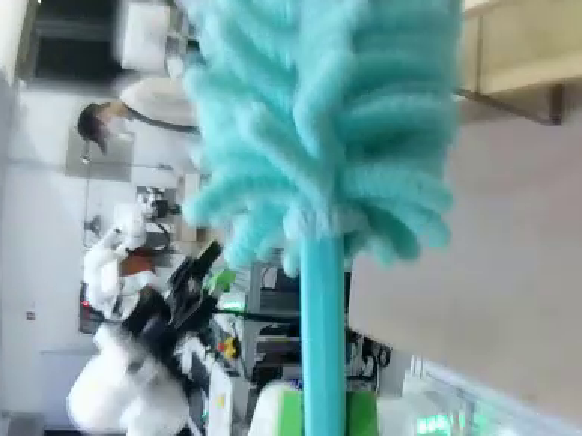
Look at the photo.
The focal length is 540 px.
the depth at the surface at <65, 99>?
553.9 cm.
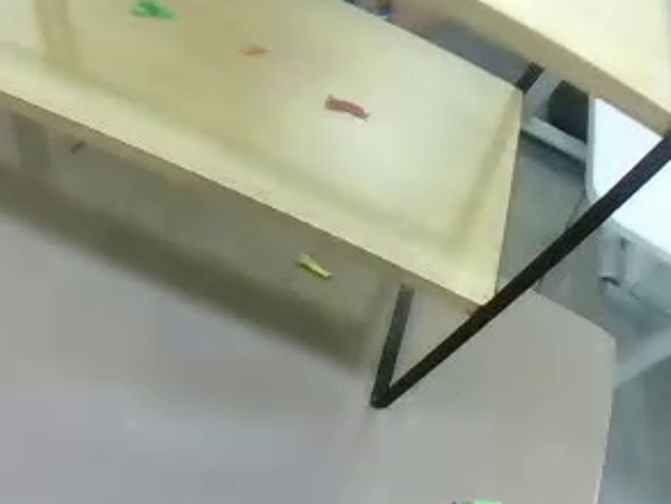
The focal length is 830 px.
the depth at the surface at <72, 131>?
44.5 cm.
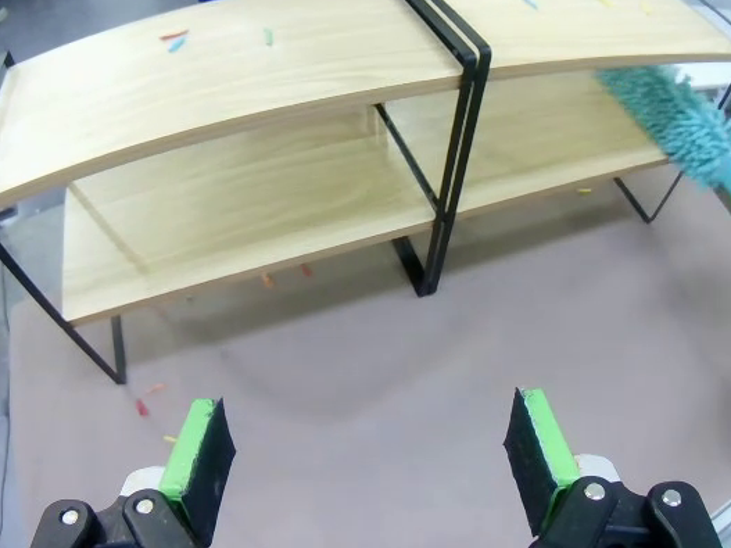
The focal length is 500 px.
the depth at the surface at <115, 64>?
37.5 cm.
